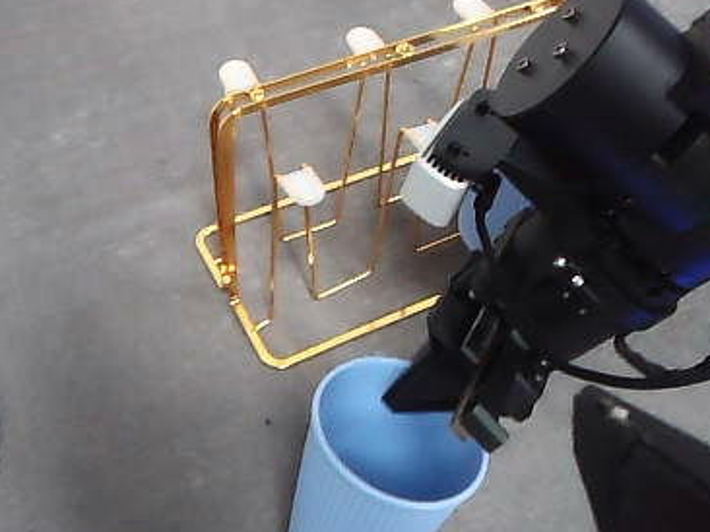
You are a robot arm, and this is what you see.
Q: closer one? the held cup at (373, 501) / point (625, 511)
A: Point (625, 511).
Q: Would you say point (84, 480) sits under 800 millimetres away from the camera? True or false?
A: True.
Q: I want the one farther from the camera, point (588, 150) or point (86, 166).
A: Point (86, 166).
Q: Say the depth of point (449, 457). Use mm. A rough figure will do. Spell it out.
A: Four hundred twenty-one millimetres.
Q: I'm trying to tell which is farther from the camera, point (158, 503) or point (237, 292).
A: Point (237, 292).
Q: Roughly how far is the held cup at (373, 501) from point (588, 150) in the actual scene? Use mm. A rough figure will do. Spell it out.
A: One hundred sixty-seven millimetres.
